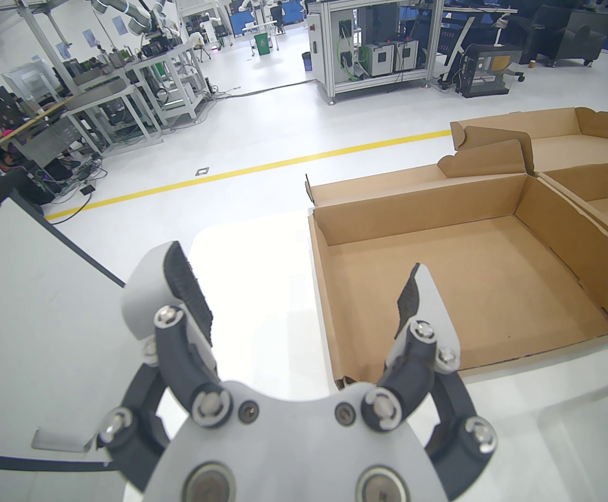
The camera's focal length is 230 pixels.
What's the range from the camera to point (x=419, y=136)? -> 1878 mm
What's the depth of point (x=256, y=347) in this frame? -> 284 mm
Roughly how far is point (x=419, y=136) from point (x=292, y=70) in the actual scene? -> 3224 mm
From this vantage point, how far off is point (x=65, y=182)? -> 2651 mm
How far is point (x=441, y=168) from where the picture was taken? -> 519 mm
